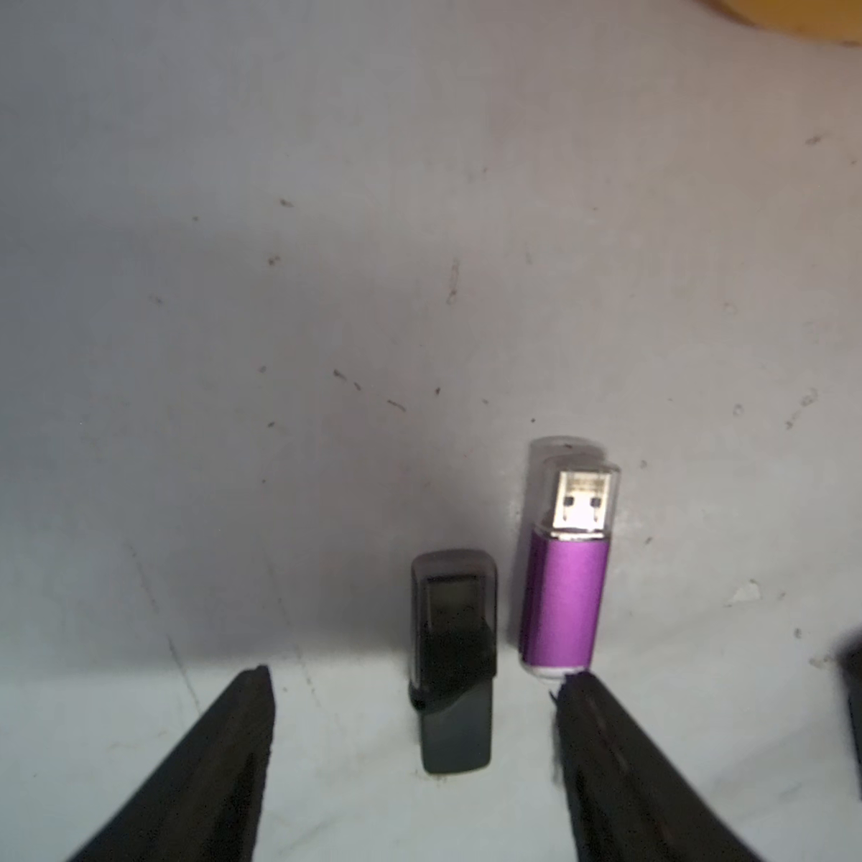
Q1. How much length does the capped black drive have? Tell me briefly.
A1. I'd say 5.5 cm.

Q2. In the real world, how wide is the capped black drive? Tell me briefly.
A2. Just about 1.9 cm.

